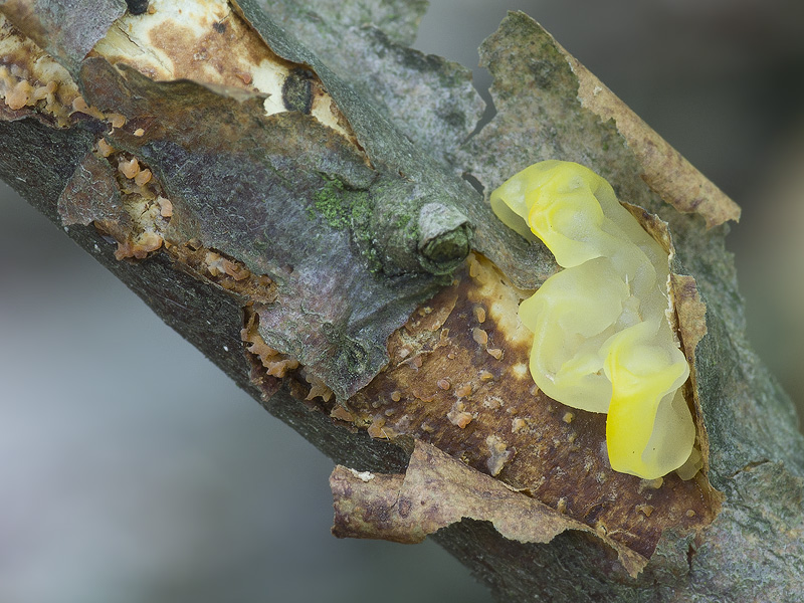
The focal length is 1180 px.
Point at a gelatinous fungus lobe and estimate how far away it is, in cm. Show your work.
Position in the image: (603, 317)
Endpoints: (546, 163), (663, 473)
Apparent size = √((663 - 546)² + (473 - 163)²) = 331 px
True size ≈ 2.2 cm
Distance = focal length × true size / apparent size = 1180 × 2.2 / 331 = 7.8 cm
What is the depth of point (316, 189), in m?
0.076
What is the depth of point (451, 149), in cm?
9.1
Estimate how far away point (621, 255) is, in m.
0.079
